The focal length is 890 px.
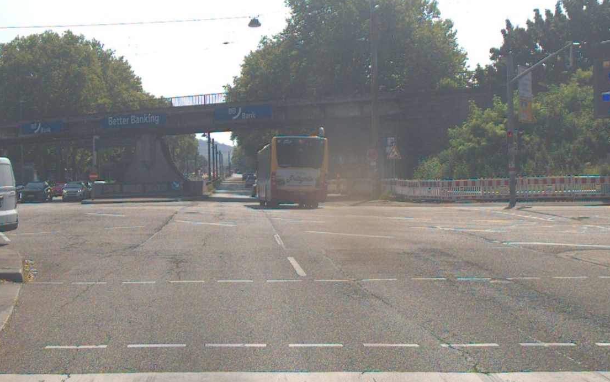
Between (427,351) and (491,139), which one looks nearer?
(427,351)

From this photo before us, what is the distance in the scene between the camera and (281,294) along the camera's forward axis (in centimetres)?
1155

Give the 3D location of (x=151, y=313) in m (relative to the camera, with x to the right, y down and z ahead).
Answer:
(-1.72, 1.31, 9.95)

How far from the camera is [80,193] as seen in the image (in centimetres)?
6799

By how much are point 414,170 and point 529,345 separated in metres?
50.0

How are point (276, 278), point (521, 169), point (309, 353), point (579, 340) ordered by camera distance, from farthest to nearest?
point (521, 169), point (276, 278), point (579, 340), point (309, 353)

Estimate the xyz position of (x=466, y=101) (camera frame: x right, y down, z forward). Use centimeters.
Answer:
(1006, -532, 5606)

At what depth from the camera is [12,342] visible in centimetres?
808

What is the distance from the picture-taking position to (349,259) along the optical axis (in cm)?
1631

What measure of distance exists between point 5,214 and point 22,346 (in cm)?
1235

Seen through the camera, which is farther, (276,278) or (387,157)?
(387,157)

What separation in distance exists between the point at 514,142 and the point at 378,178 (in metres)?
9.71

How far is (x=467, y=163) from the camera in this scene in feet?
157

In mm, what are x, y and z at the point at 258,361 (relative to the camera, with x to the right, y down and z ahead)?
(-385, 1329, 7316)

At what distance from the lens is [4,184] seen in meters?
19.4

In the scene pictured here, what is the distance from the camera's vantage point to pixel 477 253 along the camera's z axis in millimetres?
17173

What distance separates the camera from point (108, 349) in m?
7.85

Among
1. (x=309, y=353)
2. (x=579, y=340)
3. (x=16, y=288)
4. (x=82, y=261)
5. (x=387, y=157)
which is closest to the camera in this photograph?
(x=309, y=353)

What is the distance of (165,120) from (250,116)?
8.09 metres

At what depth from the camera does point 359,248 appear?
60.5ft

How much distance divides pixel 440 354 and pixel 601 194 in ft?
116

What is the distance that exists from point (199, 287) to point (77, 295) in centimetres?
175

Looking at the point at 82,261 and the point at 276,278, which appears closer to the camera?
the point at 276,278
